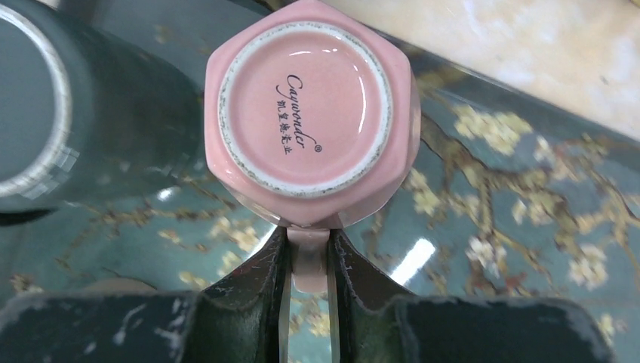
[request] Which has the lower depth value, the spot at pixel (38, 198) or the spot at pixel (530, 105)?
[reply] The spot at pixel (38, 198).
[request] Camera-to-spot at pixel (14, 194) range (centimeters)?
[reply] 12.0 centimetres.
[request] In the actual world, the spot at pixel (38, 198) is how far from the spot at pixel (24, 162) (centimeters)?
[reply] 1.5 centimetres.
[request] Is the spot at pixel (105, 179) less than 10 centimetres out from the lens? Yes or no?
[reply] No.
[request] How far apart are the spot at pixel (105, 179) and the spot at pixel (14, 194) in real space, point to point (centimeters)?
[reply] 3.0 centimetres.
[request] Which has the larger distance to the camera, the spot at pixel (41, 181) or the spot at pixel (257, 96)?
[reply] The spot at pixel (41, 181).
